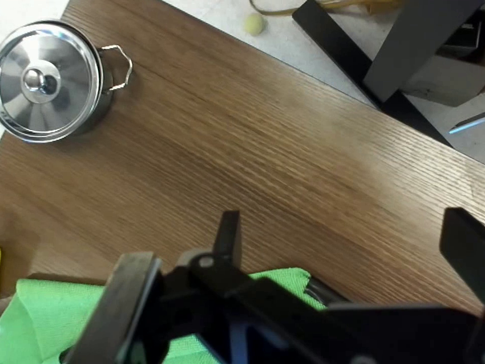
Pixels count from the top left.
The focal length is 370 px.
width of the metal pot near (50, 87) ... 103mm.
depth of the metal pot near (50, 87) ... 319mm.
